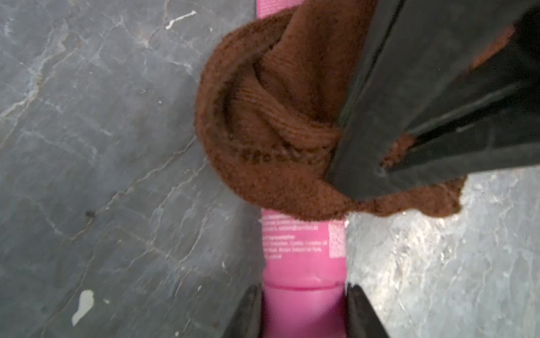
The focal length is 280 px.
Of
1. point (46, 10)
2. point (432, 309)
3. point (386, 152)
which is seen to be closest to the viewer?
point (386, 152)

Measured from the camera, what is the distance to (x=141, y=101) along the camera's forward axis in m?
0.126

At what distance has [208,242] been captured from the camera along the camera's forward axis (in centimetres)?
11.9

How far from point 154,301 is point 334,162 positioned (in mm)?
88

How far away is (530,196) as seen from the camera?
0.115m

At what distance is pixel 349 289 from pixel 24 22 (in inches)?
6.75

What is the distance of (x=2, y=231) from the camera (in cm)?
12.2

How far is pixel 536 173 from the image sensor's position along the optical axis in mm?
115

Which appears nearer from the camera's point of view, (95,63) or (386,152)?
(386,152)

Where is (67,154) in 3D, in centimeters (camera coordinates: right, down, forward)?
(-8.2, -0.6, 12.5)

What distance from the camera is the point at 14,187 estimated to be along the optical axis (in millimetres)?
124

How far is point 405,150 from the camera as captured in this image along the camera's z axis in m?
0.074

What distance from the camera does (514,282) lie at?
0.111 metres

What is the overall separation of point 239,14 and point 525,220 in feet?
0.522

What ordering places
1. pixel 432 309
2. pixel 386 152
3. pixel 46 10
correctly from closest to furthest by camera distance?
1. pixel 386 152
2. pixel 432 309
3. pixel 46 10

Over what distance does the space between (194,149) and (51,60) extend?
73mm

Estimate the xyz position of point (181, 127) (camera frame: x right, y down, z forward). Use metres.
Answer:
(-0.037, -0.017, 0.124)

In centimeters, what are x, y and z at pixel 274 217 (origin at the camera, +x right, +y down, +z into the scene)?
(0.2, 1.5, 9.3)

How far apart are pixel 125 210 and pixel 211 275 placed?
43 millimetres

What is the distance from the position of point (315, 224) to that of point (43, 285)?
106mm

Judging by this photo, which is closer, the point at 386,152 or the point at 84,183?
the point at 386,152

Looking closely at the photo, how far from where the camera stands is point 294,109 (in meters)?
0.087

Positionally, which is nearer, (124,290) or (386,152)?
(386,152)
